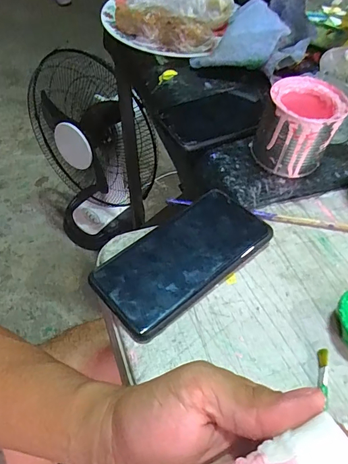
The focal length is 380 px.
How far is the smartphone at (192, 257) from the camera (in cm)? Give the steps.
Edges: (113, 313), (243, 206)
Real span across the line of sight ≈ 14.9 cm
Span in the image = √((243 - 113)² + (313 - 206)²) = 168 px
Depth = focal length · real span / span in the image = 380 · 14.9 / 168 = 33.7 cm
